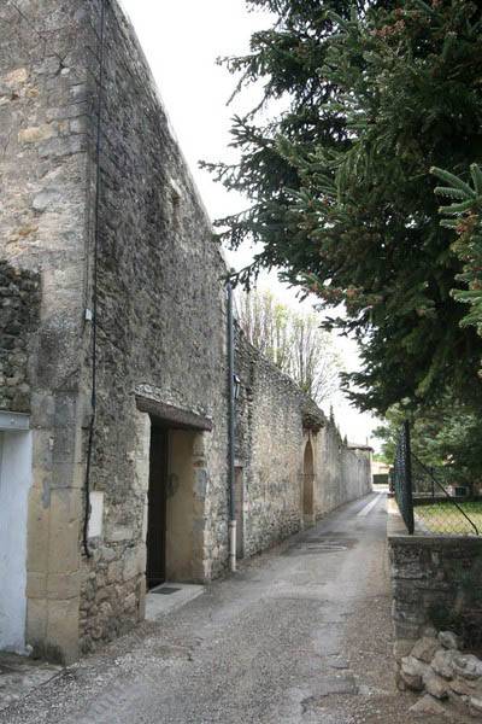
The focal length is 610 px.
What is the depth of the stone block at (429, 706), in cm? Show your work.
Edge pixels: (409, 708), (445, 710)
Physical span ≈ 23.3 cm
Span in pixels = sqrt((445 - 409)^2 + (710 - 708)^2) = 36 px
Distance from the camera = focal length * physical span / span in pixels = 610 * 23.3 / 36 = 394.8 cm
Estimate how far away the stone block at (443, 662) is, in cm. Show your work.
Edge pixels: (442, 649), (442, 677)
Physical span ≈ 18.6 cm
Span in pixels = 677 - 649 = 28 px
Distance from the camera = focal length * physical span / span in pixels = 610 * 18.6 / 28 = 405.2 cm
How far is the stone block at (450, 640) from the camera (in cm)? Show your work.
Edge pixels: (438, 640), (458, 640)
Physical span ≈ 13.8 cm
Span in pixels = 458 - 438 = 20 px
Distance from the camera = focal length * physical span / span in pixels = 610 * 13.8 / 20 = 420.9 cm
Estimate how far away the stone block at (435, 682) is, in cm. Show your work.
Edge pixels: (423, 676), (447, 697)
Physical span ≈ 20.6 cm
Span in pixels = sqrt((447 - 423)^2 + (697 - 676)^2) = 32 px
Distance from the camera = focal length * physical span / span in pixels = 610 * 20.6 / 32 = 392.7 cm
